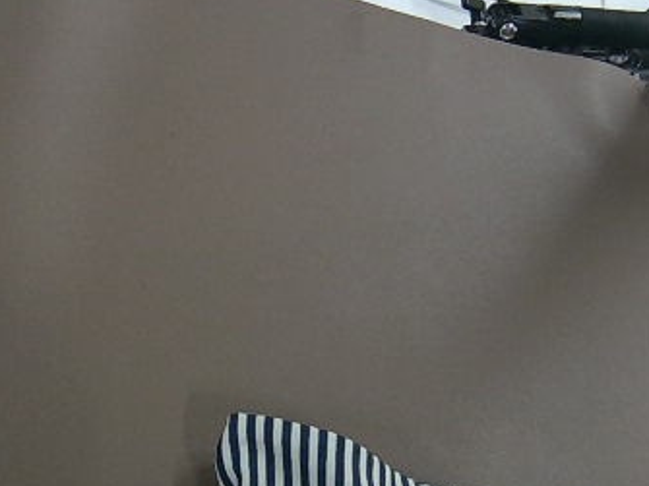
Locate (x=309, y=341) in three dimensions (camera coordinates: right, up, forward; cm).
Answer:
(-0.6, -4.1, 36.8)

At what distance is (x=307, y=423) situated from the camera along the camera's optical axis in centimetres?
34.9

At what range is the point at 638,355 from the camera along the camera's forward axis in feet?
1.34

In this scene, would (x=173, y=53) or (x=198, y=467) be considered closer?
(x=198, y=467)

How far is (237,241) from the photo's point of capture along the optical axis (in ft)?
1.26

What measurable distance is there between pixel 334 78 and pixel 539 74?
117 millimetres

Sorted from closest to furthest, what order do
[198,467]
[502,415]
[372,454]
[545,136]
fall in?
[198,467], [372,454], [502,415], [545,136]

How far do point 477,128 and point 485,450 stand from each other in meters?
0.17

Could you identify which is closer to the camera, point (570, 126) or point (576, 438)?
point (576, 438)

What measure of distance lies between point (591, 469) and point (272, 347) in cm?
14.4

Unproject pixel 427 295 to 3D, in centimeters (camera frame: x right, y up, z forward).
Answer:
(4.5, -2.3, 39.6)

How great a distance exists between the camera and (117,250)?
36.7cm

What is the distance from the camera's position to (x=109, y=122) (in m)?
0.40

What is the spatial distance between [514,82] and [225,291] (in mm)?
207

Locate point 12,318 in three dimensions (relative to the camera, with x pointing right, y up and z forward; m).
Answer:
(-0.118, -0.029, 0.339)

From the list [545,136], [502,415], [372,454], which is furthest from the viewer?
[545,136]

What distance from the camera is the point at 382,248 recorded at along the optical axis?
1.322 feet

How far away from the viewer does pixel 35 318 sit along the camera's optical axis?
34.2cm

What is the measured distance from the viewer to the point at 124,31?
16.92 inches

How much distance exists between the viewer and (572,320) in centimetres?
41.0

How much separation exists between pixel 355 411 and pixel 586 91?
238mm

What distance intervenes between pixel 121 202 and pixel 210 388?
0.296 ft
